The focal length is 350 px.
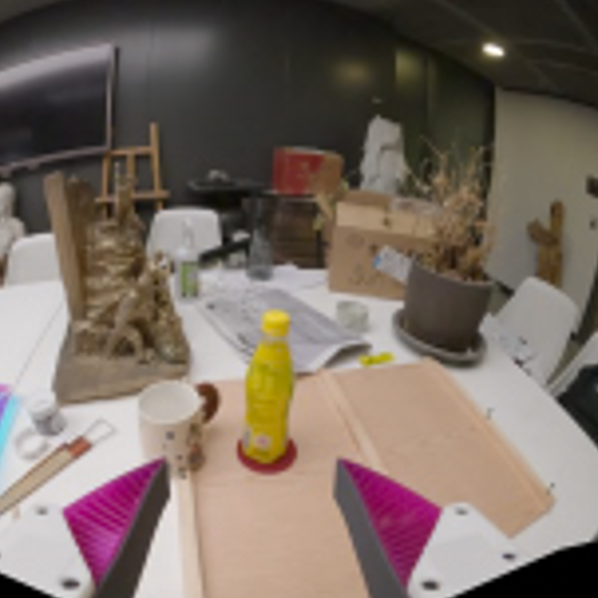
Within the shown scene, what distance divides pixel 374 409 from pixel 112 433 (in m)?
0.46

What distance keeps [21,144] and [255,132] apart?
1.75 m

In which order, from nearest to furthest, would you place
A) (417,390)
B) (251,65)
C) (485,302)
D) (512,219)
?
(417,390) → (485,302) → (251,65) → (512,219)

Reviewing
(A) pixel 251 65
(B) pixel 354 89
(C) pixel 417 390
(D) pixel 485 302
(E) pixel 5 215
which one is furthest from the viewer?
(B) pixel 354 89

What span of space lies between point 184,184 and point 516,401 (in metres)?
2.38

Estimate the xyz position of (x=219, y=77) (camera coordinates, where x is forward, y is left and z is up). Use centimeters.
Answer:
(209.0, 50.6, 163.7)

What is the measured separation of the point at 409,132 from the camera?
281.2cm

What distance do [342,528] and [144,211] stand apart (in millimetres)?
2444

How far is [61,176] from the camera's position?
0.48 m

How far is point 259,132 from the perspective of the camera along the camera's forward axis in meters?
2.36

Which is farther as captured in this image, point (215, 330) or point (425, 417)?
point (215, 330)

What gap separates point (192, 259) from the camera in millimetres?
877

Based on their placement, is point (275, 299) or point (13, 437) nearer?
point (13, 437)

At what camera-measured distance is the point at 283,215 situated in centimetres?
218.1

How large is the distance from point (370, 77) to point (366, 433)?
2918 mm

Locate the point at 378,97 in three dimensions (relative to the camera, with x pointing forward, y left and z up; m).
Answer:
(2.557, -0.731, 1.749)

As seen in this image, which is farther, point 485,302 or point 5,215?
point 5,215

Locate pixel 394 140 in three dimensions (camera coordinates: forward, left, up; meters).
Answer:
(2.284, -0.721, 1.166)

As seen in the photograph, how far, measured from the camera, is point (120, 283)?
643mm

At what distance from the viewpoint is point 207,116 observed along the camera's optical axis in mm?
2187

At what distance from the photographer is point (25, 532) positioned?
0.06 metres

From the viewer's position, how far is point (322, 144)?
256.1cm

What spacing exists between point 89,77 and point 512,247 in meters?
4.48
